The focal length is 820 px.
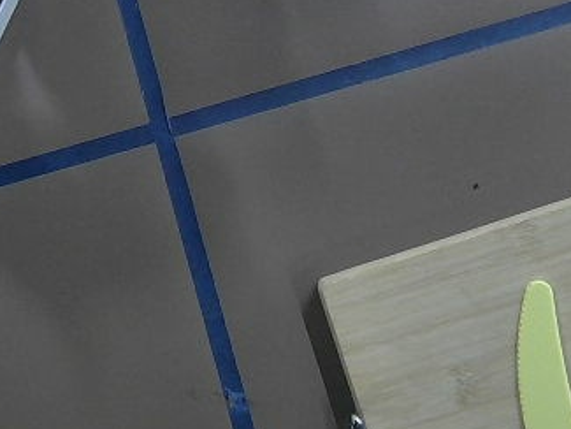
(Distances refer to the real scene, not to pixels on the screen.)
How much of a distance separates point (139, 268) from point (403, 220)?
0.420ft

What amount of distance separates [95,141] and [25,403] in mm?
131

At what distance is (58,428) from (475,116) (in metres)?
0.25

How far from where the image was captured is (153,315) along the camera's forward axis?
0.39 m

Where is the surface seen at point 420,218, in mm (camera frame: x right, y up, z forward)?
(64, -2, 393)

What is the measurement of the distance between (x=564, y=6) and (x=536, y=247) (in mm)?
115

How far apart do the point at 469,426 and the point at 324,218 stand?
0.11m

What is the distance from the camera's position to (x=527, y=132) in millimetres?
392

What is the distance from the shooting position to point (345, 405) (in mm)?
392

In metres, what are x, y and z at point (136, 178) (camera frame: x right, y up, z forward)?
(-0.073, 0.018, 0.394)

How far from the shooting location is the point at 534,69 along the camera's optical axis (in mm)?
393

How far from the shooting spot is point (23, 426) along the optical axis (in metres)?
0.39

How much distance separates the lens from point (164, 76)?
39.4 centimetres

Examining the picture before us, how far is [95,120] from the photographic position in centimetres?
39.4

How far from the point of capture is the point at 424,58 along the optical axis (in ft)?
1.29

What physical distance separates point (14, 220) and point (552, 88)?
10.46 inches

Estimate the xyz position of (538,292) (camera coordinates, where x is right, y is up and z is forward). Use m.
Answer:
(0.113, -0.035, 0.380)

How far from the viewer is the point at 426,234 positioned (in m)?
0.39
